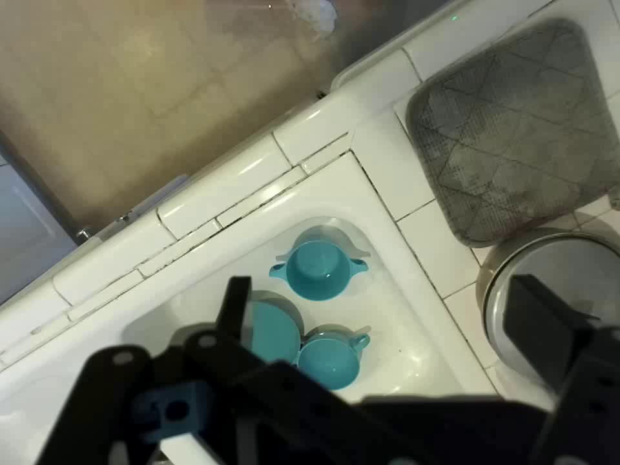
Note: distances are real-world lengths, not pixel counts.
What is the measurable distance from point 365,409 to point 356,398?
0.729 m

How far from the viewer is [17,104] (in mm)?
1437

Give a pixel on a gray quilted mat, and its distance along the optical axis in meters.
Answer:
(518, 135), 0.499 meters

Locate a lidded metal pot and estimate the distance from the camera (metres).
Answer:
[592, 274], 0.484 metres

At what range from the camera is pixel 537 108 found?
1.614 ft

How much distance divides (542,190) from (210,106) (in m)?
1.141

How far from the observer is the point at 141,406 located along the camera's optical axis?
0.341ft

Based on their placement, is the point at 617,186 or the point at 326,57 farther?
the point at 326,57

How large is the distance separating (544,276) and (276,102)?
1120 mm

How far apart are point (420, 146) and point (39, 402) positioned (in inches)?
26.18

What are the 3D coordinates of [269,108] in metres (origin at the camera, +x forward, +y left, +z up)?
(1.455, 0.125, 0.382)

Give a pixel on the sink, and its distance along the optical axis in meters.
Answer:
[351, 187], 0.523 meters

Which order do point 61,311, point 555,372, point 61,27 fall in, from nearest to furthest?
point 555,372
point 61,311
point 61,27

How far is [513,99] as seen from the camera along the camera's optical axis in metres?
0.489

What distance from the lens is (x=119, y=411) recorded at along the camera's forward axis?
8.9cm

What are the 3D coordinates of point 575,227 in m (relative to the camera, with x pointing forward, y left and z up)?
(0.535, -0.292, 0.006)

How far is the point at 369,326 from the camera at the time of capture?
733 mm

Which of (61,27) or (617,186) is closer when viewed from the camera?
(617,186)

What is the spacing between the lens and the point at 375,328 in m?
0.731

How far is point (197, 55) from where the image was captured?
1.404 metres
